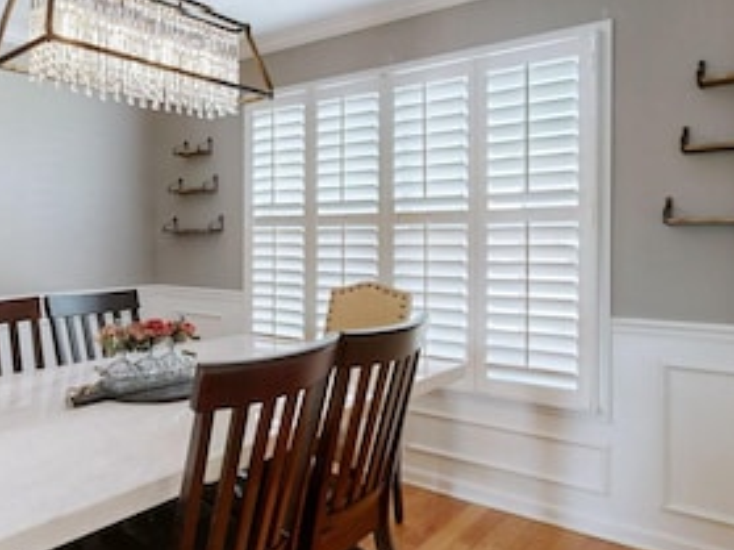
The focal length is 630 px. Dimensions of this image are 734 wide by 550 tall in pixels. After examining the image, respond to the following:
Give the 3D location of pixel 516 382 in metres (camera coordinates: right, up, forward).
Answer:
(0.60, -0.48, 3.21)

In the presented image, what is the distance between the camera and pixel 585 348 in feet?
10.1

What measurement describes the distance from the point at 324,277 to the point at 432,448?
3.37ft

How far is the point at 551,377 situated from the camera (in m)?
3.15

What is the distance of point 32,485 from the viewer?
116cm

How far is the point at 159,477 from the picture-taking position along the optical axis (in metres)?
1.28

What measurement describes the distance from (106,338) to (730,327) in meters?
2.35

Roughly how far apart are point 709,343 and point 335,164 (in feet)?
5.89

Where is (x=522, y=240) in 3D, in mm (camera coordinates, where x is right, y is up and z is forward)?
(626, 164, 3159)

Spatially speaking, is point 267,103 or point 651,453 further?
point 267,103

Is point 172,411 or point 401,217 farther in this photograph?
point 401,217

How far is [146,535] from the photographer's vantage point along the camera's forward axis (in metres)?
1.59

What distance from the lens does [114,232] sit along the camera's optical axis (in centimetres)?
394

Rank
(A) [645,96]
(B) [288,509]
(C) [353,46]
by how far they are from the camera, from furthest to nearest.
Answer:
1. (C) [353,46]
2. (A) [645,96]
3. (B) [288,509]

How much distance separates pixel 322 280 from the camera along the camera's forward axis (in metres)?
3.65

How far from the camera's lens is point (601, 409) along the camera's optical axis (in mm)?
3115

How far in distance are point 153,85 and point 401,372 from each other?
47.1 inches

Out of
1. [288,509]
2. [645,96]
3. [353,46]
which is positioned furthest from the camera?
[353,46]

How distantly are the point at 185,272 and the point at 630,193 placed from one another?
8.35 feet

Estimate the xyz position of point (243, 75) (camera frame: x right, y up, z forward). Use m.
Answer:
(-0.80, 1.27, 3.88)

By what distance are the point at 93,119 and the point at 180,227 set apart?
93cm

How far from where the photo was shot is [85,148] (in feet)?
12.1
